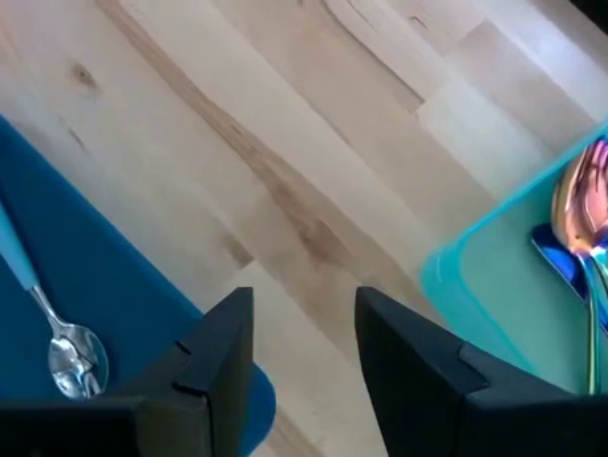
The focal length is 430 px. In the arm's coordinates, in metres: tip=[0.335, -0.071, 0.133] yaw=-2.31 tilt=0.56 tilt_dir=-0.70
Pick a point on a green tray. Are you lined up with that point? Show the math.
Green tray: at (475, 278)
Going straight down, the gripper lands at: (300, 322)
Offset right in the picture ≈ 0.103 m
Offset up in the picture ≈ 0.025 m
Picture right, in the arm's axes = (cos(yaw), sin(yaw)) = (cos(-2.31), sin(-2.31)) = (-0.674, -0.739)
Picture up, in the arm's axes = (-sin(yaw), cos(yaw)) = (0.739, -0.674)
Move = offset right * picture right + offset up * picture up = 0.103 * (-0.674, -0.739) + 0.025 * (0.739, -0.674) = (-0.051, -0.093) m
Target = tip + move = (0.335, -0.071) + (-0.051, -0.093) = (0.284, -0.164) m
Distance to move = sqrt((-0.051)^2 + (-0.093)^2) = 0.106 m
Lined up (within 0.02 m)? 0.106 >= 0.02, so no
